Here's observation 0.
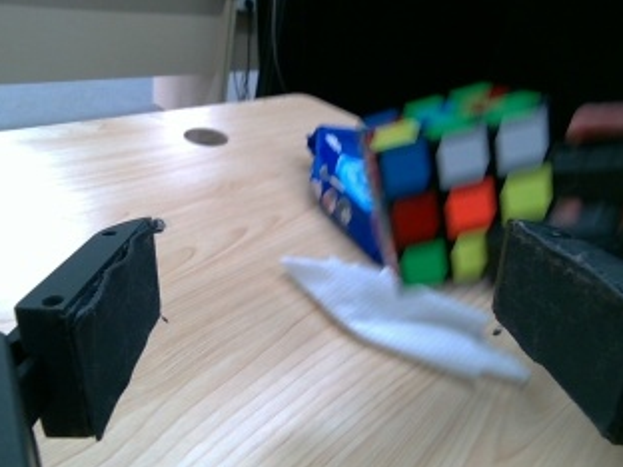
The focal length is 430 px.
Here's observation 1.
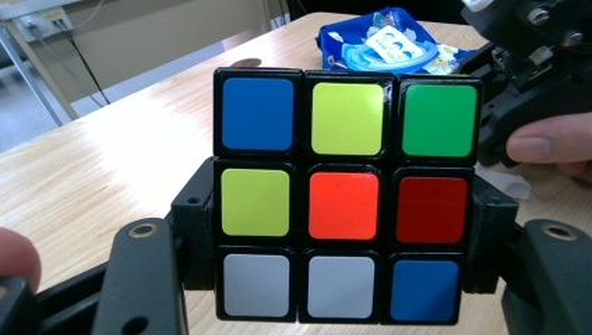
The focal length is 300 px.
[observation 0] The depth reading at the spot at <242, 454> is 194mm.
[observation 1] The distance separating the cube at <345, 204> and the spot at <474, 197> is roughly 30mm.
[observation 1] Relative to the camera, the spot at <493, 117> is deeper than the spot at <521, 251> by 100mm.
